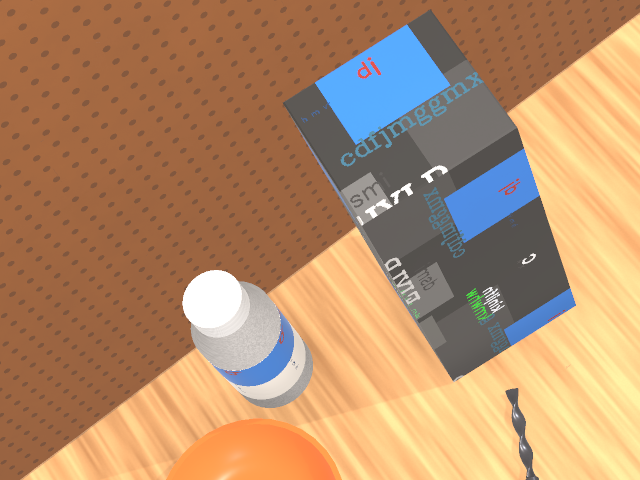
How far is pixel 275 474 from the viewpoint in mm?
824

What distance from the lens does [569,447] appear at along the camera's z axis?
79.3 cm

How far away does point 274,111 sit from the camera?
126.9cm

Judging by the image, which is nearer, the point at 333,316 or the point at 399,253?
the point at 399,253

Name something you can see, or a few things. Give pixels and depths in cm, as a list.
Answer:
- bottle (247,339): 77.3 cm

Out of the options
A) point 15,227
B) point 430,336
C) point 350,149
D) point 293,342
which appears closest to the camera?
point 350,149

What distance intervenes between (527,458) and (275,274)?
27.14 inches

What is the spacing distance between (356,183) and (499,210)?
7.7cm

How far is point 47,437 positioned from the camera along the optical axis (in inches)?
56.68

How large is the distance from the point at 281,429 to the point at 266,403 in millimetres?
25

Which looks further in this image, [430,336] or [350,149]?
[430,336]

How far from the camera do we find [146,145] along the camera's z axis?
120.5 cm

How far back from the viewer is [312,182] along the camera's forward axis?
1.380m

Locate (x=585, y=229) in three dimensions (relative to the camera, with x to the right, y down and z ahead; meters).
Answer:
(0.140, -0.006, 0.837)

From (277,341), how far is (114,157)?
0.439 metres

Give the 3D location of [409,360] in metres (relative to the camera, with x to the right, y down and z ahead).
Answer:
(0.047, 0.063, 0.834)

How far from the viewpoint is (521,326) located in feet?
2.649

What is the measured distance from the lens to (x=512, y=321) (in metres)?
0.797
